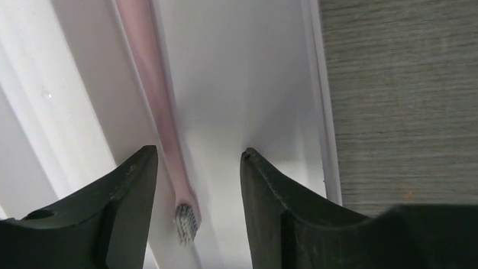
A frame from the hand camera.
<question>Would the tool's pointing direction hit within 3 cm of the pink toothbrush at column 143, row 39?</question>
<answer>nope</answer>
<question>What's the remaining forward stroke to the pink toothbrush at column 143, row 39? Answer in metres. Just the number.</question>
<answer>0.023</answer>
